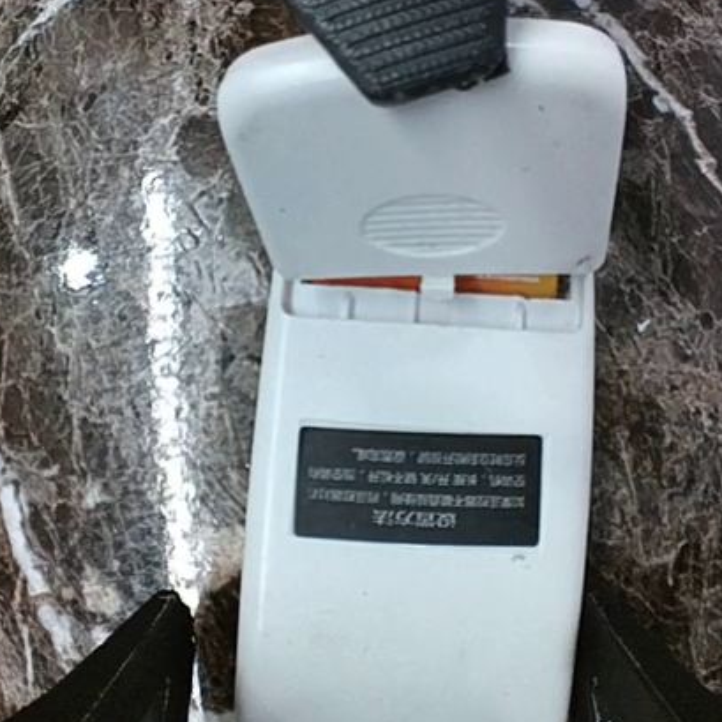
(1) Which way should the end effector shift to line up with the thin white plastic cover plate seen at (x=489, y=179), left or right?
Solution: right
(2) Distance the end effector must still advance to draw level with the thin white plastic cover plate seen at (x=489, y=179)?
Solution: 0.010 m
